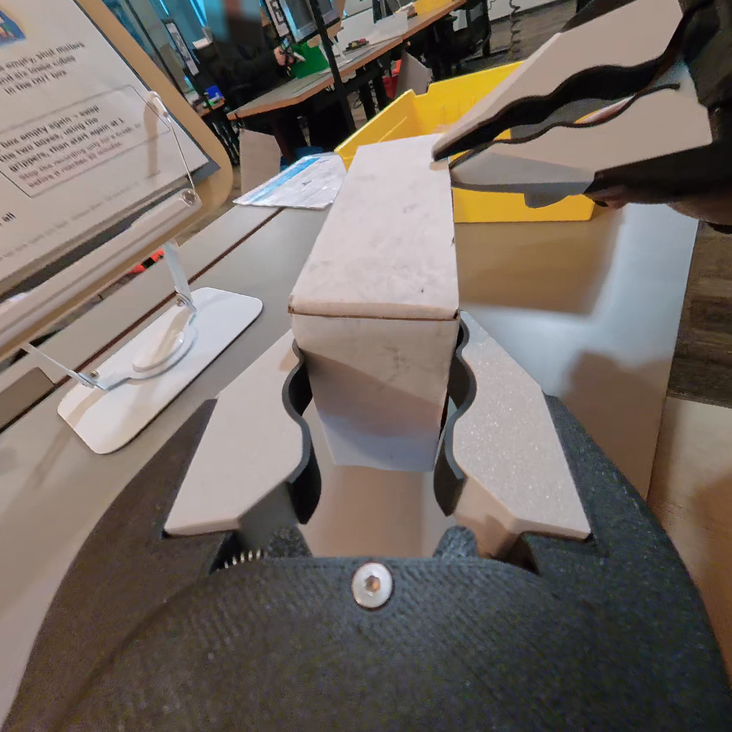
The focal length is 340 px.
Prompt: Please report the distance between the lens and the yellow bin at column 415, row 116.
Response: 0.501 m

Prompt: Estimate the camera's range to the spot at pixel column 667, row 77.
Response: 0.140 m

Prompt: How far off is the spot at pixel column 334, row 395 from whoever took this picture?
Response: 0.130 m

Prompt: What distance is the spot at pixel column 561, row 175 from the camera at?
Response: 0.134 m

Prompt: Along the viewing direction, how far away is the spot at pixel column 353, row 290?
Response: 0.102 m

